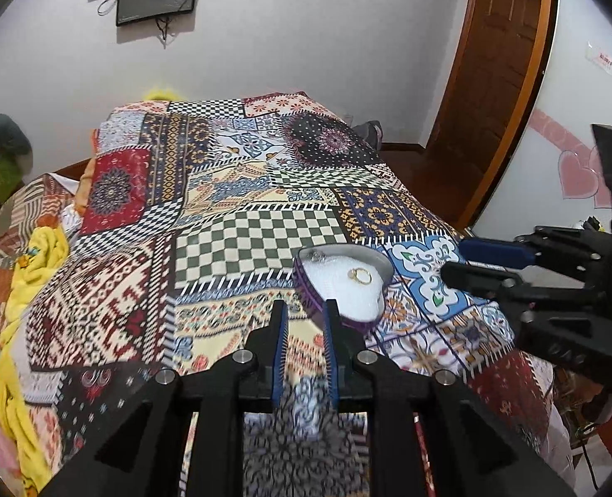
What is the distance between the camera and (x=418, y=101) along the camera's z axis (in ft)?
5.568

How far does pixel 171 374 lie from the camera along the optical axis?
2.55 inches

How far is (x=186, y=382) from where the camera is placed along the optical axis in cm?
6.7

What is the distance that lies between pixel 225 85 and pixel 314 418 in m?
1.489

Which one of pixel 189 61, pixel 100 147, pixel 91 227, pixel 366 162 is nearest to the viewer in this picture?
pixel 91 227

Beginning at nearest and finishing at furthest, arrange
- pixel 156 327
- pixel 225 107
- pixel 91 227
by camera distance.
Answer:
1. pixel 156 327
2. pixel 91 227
3. pixel 225 107

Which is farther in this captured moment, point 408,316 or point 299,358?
point 408,316

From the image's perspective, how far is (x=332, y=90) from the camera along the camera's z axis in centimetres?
141.7

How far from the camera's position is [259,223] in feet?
0.994

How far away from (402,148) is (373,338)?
2176mm

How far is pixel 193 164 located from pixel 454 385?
0.563 m

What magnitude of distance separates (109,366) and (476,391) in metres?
0.322

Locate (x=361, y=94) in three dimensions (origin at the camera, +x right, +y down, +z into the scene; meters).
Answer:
(0.384, -1.063, 1.508)

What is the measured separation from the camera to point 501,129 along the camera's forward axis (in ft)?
3.946

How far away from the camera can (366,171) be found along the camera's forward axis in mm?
569

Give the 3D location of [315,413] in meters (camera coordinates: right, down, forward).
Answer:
(0.007, 0.125, 0.164)

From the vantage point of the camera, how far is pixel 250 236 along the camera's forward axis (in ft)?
0.940

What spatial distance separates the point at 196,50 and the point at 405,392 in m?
1.476

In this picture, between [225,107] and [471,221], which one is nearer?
[225,107]

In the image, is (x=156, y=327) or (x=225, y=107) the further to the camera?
(x=225, y=107)

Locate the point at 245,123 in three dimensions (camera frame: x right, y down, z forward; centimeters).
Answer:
(-17.7, -36.3, 66.5)

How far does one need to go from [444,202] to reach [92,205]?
74.30 inches

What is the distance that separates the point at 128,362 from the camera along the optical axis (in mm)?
162
